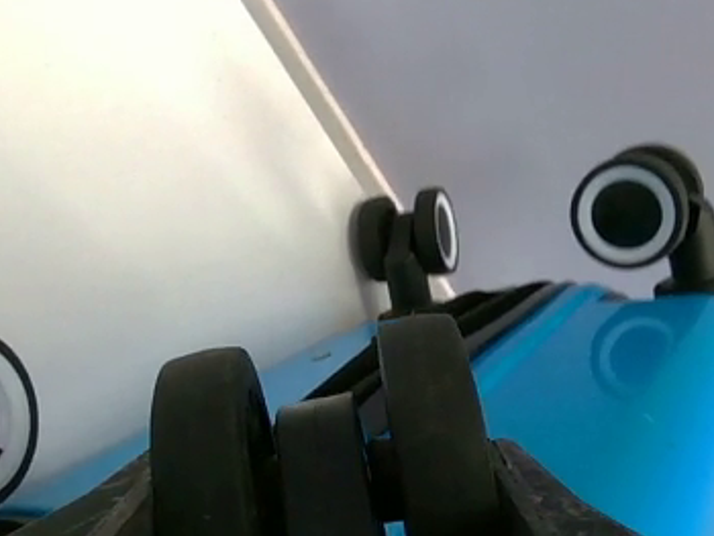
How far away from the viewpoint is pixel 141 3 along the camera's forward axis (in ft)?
1.20

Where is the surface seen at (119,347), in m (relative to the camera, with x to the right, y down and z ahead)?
(-0.096, 0.033, 0.325)

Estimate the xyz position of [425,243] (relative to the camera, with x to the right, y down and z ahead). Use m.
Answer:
(0.039, -0.013, 0.453)

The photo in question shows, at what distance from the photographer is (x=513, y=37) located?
0.43 metres

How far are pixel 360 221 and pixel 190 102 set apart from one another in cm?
13.7

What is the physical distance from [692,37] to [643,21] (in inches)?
1.00

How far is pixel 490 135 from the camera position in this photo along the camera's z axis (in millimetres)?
482

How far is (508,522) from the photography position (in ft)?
0.35

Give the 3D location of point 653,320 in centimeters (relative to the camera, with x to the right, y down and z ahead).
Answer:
(11.0, 2.0, 29.3)

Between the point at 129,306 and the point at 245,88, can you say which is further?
the point at 245,88

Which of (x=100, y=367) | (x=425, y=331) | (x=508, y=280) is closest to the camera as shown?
(x=425, y=331)

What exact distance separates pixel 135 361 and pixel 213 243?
76 mm

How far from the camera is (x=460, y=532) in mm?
110

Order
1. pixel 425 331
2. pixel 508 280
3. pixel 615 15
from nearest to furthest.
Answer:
1. pixel 425 331
2. pixel 615 15
3. pixel 508 280

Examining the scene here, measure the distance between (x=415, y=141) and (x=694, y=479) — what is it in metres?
0.33

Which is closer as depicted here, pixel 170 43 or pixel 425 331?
pixel 425 331

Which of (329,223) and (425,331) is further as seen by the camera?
(329,223)

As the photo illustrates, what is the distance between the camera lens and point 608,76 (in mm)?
429

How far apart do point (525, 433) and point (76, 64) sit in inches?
9.11

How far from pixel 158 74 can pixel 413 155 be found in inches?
7.46

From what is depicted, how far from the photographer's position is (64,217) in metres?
0.31

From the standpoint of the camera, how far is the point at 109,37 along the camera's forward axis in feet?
1.14

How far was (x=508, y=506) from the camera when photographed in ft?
0.35
